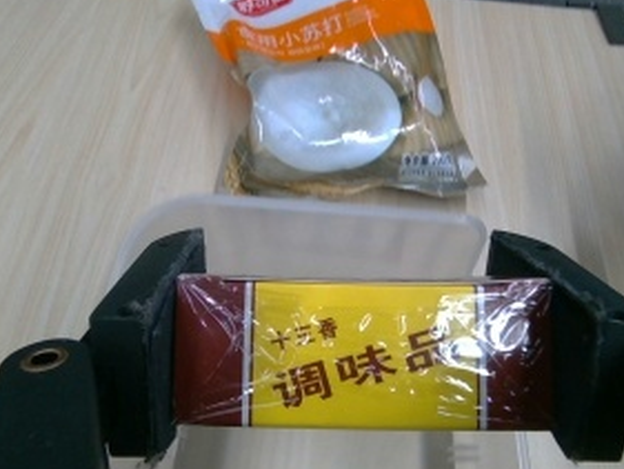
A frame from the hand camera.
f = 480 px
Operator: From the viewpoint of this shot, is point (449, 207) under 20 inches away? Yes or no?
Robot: yes
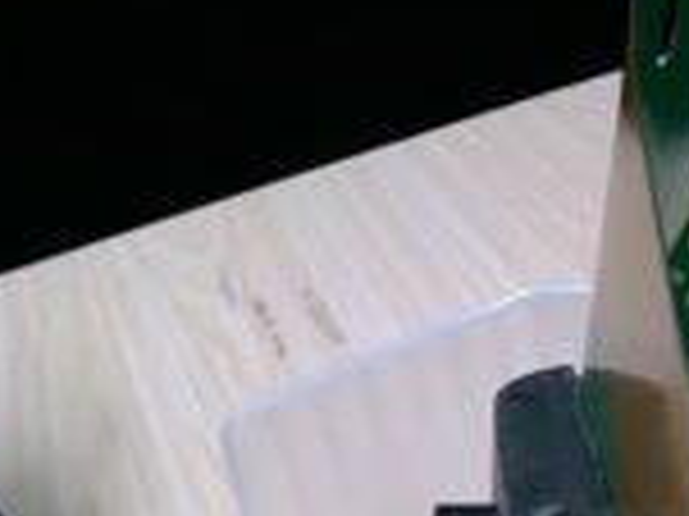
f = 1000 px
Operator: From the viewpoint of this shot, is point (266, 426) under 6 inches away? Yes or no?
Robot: no
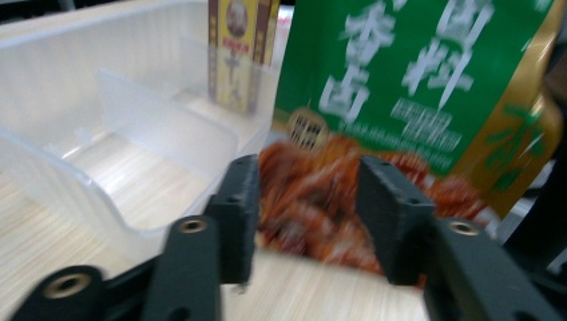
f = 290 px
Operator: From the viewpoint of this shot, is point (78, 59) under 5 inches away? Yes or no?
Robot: no
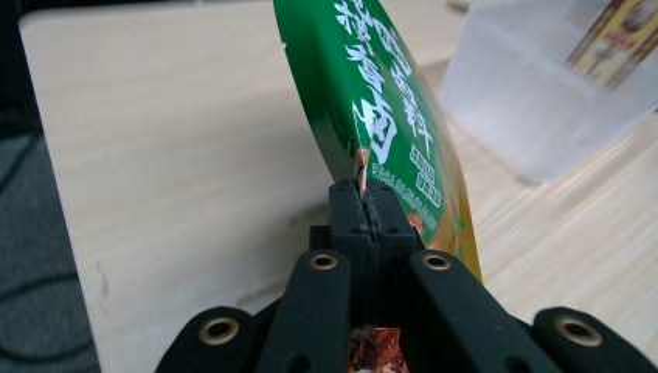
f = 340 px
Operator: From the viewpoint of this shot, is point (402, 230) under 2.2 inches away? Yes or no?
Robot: no
